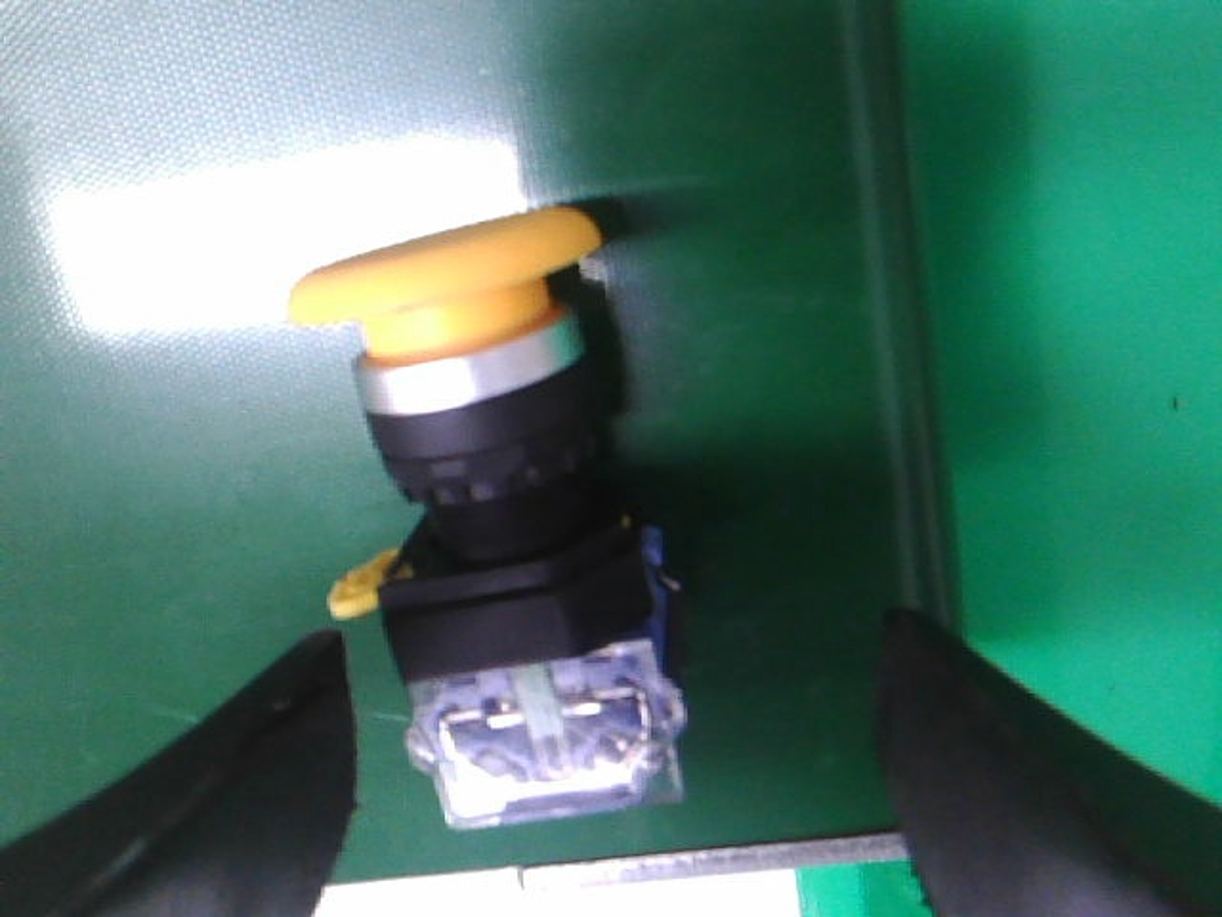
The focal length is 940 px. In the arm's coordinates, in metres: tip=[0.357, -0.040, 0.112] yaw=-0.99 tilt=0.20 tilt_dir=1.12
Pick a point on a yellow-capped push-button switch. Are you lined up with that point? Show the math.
Yellow-capped push-button switch: pixel (461, 291)
Spot straight below the gripper: (633, 672)
Error right in the picture ≈ -0.019 m
Error up in the picture ≈ 0.050 m
Picture right, in the arm's axes = (cos(yaw), sin(yaw)) = (cos(-0.99), sin(-0.99)) = (0.549, -0.836)
Picture up, in the arm's axes = (-sin(yaw), cos(yaw)) = (0.836, 0.549)
Move = error right × picture right + error up × picture up = -0.019 × (0.549, -0.836) + 0.050 × (0.836, 0.549) = (0.031, 0.043) m
Target = tip + move = (0.357, -0.040) + (0.031, 0.043) = (0.388, 0.003) m
Distance to move = √(0.031² + 0.043²) = 0.053 m
Lined up (within 0.02 m)? 0.053 ≥ 0.02, so no
